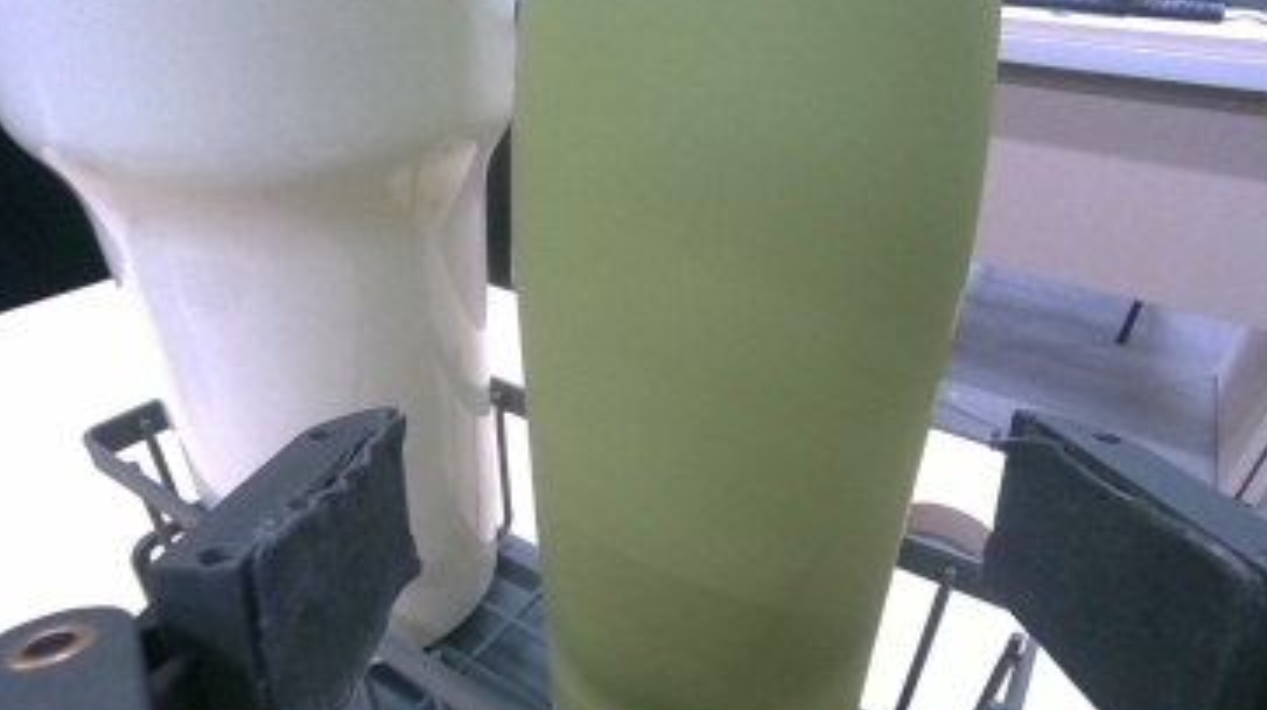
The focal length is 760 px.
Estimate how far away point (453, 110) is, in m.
0.141
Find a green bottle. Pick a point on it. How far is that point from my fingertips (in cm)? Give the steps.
Where the fingertips would meet: pixel (688, 439), depth ~ 11.2 cm
Green bottle: pixel (750, 127), depth ~ 8.7 cm
Ahead = object depth - fingertip depth = 8.7 - 11.2 = -2.5 cm
Right of the fingertips ~ 0.5 cm
Down from the fingertips ~ -3.7 cm
Total distance = sqrt(ahead**2 + right**2 + down**2) = sqrt((-2.5)**2 + 0.5**2 + (-3.7)**2) = 4.5 cm
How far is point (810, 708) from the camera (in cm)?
13.5
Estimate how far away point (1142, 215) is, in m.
1.275
